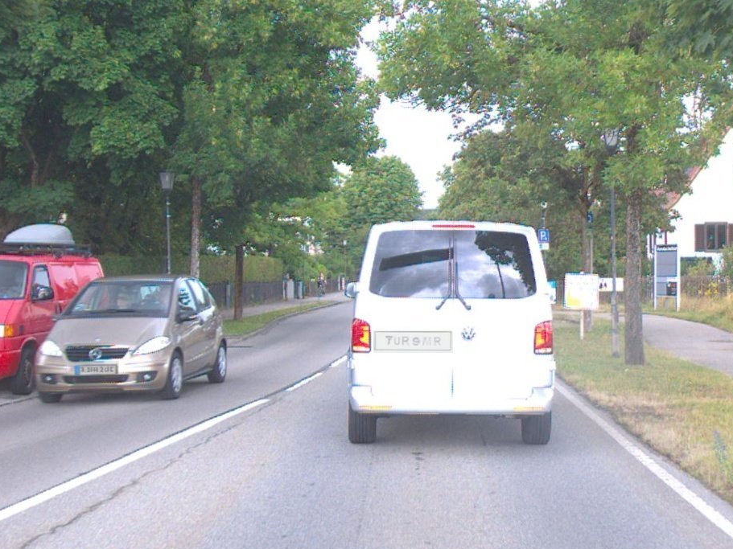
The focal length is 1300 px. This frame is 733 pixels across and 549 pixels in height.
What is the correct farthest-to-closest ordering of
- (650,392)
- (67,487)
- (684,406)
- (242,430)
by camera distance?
1. (650,392)
2. (684,406)
3. (242,430)
4. (67,487)

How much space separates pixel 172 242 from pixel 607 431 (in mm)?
33711

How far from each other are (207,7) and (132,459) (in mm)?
23142

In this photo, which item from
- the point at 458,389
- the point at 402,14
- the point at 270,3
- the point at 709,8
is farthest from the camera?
the point at 270,3

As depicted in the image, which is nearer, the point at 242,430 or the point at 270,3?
the point at 242,430

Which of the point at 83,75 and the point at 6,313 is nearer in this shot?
the point at 6,313

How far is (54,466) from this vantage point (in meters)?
11.0

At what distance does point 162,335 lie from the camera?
17.4 metres

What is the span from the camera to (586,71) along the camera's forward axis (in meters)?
18.0

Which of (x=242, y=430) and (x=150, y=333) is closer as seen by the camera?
(x=242, y=430)

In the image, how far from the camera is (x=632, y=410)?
14632 mm

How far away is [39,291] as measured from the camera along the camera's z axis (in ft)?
64.3

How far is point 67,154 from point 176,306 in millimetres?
17577

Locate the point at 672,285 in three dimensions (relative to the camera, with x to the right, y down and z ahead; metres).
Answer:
(10.68, 0.38, 44.78)

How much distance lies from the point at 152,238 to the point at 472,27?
120ft

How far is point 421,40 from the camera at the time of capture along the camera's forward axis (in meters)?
18.6

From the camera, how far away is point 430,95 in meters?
20.5

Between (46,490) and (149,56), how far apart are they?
24153 millimetres

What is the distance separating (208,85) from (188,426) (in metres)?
22.3

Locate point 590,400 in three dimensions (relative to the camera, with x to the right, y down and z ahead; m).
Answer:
(2.82, 1.52, 16.19)

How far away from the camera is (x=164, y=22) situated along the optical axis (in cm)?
3273

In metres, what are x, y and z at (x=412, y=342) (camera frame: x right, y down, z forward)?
(0.39, 0.55, 10.91)

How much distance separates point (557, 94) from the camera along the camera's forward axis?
18916mm
